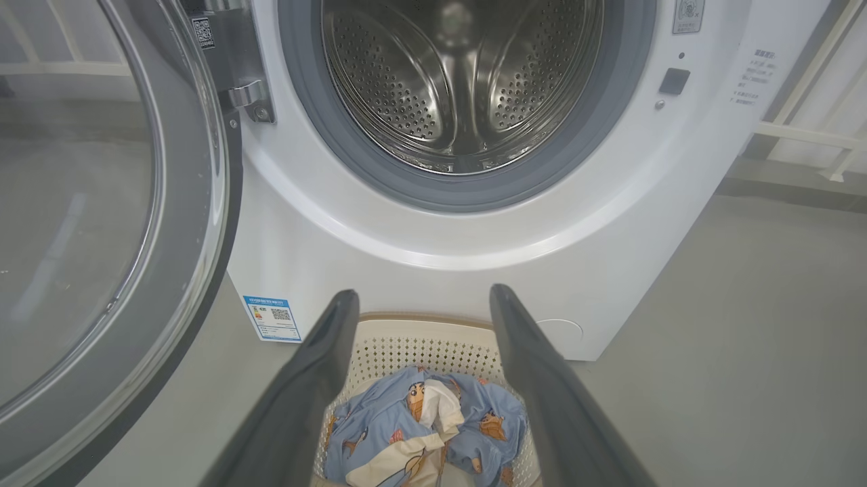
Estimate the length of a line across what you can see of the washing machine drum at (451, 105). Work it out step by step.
Physical size ≈ 30.6 cm
Edge pixels: (303, 105), (625, 105)
Apparent size = 625 - 303 = 322 px
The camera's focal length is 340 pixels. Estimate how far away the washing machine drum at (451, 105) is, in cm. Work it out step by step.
Distance from the camera = focal length · physical size / apparent size = 340 · 30.6 / 322 = 32.3 cm
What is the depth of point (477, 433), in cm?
42.3
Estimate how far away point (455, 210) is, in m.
0.395
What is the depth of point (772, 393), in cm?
54.9
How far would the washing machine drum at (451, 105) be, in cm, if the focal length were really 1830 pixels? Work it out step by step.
Distance from the camera = focal length · physical size / apparent size = 1830 · 30.6 / 322 = 173.9 cm
